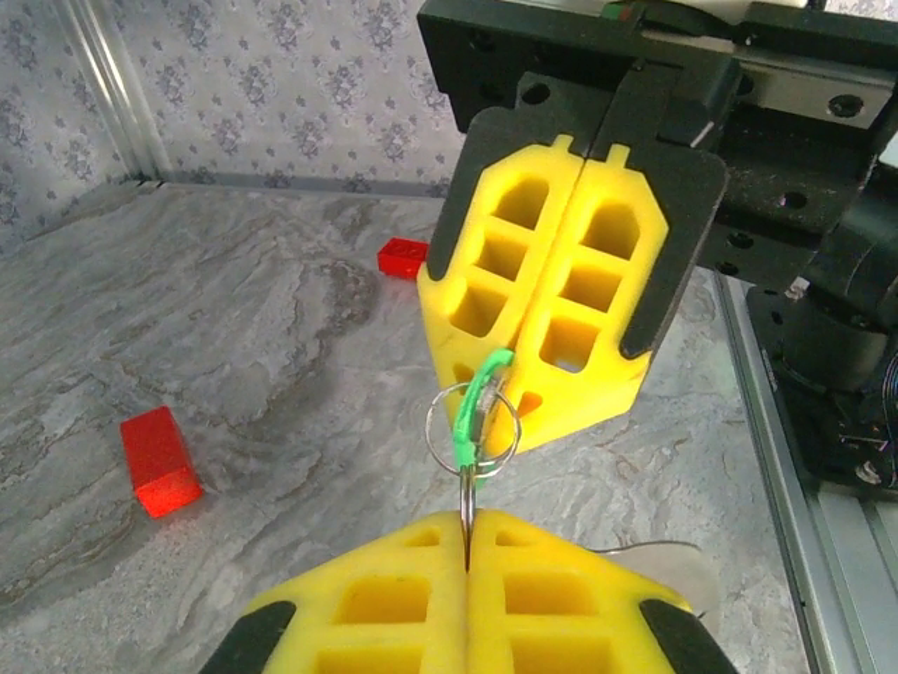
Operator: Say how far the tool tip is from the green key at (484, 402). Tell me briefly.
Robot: I estimate 2.8 centimetres.
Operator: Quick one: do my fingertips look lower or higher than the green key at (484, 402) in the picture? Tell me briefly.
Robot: In the picture, the fingertips appear lower than the green key at (484, 402).
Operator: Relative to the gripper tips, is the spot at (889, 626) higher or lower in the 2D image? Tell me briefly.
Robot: The spot at (889, 626) is lower in the 2D image.
